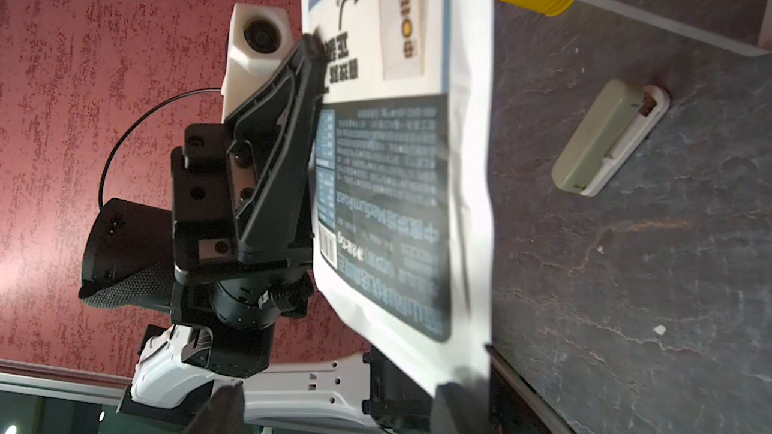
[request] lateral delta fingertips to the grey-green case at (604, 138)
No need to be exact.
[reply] Right by 23 centimetres.
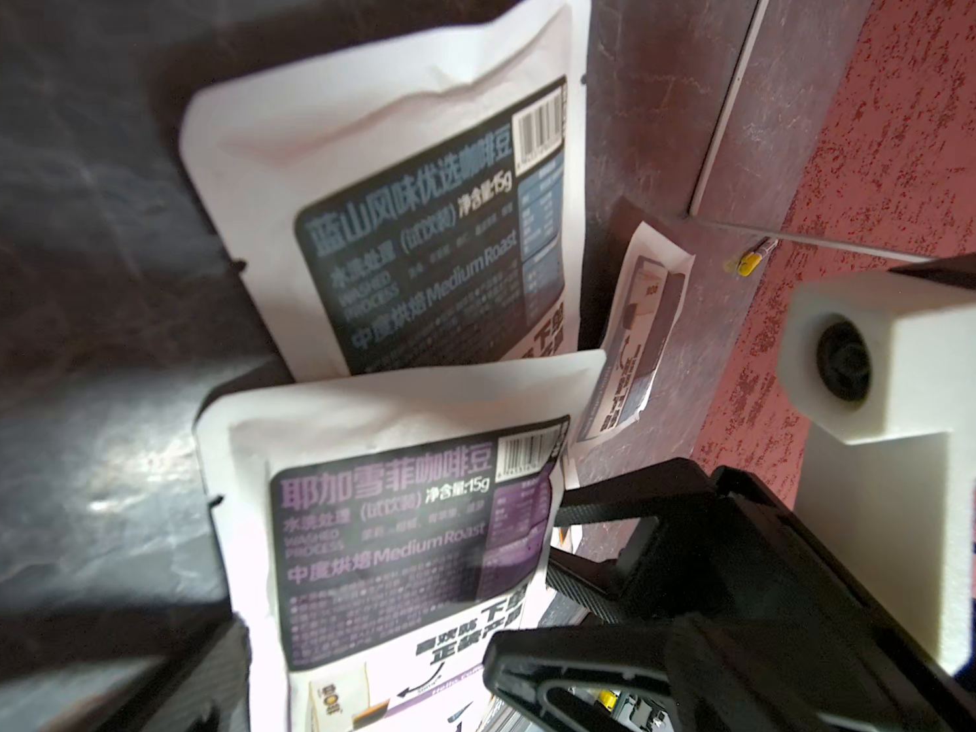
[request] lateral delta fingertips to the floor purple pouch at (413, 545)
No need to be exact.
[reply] Left by 1 centimetre.
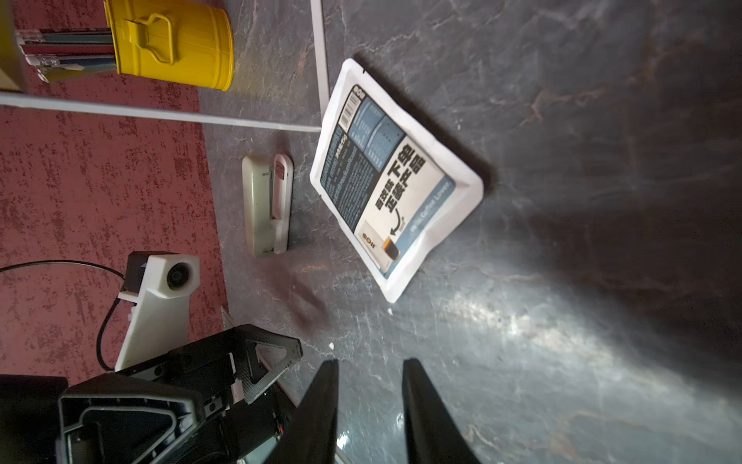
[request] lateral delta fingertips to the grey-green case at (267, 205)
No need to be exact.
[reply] Left by 10 centimetres.
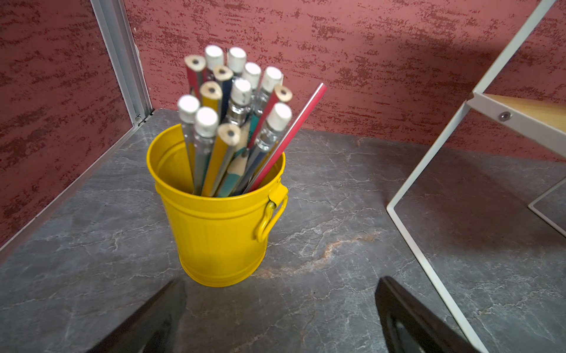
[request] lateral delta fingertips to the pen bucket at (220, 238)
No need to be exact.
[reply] Left by 4 centimetres.
